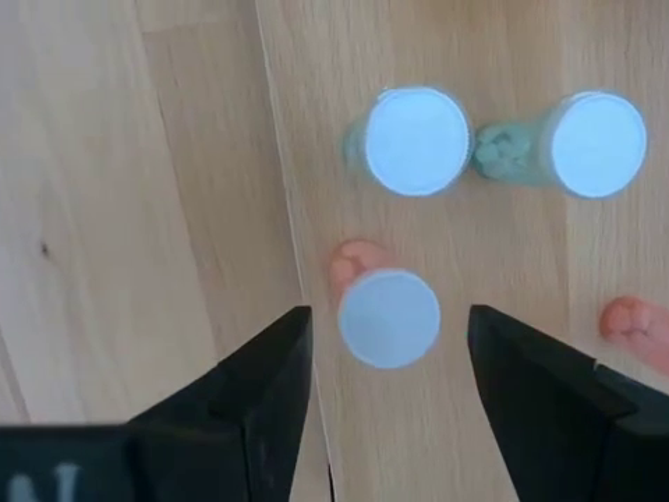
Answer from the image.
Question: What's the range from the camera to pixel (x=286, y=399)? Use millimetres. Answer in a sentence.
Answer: It's roughly 73 mm from the lens.

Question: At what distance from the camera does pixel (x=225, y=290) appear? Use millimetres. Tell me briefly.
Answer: Maybe 219 mm.

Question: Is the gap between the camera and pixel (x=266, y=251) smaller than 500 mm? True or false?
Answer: True

